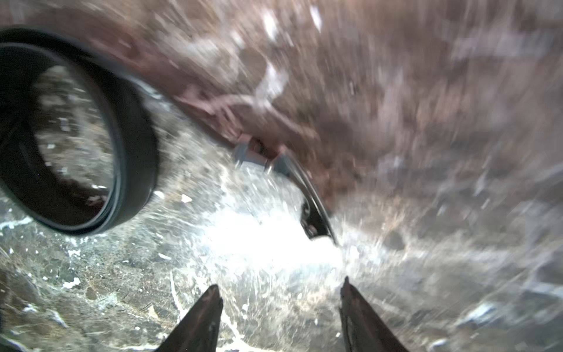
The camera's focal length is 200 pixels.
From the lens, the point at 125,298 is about 9 in away.
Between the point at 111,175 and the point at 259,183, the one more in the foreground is the point at 259,183.
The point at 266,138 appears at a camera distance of 6 in.
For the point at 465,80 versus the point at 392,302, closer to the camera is the point at 465,80.
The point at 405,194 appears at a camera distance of 5 in.
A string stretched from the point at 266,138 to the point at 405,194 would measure 4 in.
